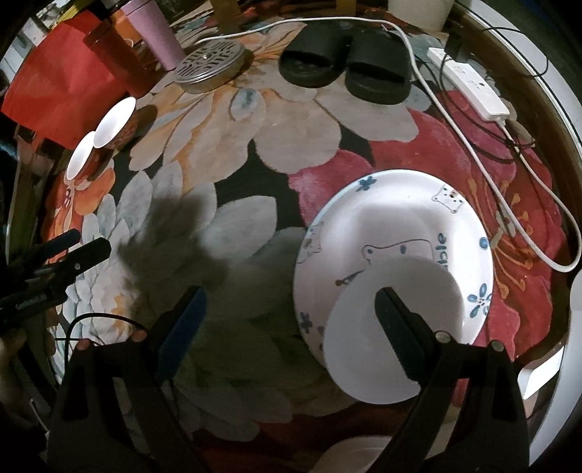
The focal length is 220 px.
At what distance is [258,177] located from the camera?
253mm

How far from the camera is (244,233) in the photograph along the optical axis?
23.9cm

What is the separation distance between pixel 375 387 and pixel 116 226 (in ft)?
1.240

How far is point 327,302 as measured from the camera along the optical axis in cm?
17.5

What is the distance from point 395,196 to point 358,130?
116 mm

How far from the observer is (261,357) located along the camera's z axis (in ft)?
0.670

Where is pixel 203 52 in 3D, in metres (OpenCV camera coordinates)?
(-0.157, -0.336, 0.299)

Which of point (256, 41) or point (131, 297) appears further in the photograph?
point (256, 41)

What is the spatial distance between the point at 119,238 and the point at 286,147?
0.276 m

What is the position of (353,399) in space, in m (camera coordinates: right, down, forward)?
(0.065, 0.165, 0.168)

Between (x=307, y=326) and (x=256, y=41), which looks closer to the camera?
(x=307, y=326)

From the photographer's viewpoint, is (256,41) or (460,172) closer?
(460,172)

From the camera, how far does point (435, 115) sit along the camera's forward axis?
24.0cm

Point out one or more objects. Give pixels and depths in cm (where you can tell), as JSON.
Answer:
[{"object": "white cable", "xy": [473, 156]}, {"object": "small bowl", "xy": [363, 349], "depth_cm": 12.5}, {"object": "white bear-print plate", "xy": [396, 218], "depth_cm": 18.5}]

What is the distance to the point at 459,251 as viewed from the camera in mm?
167

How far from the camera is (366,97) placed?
252mm

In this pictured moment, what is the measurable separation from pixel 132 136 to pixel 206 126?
0.165 m

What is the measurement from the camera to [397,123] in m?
0.244
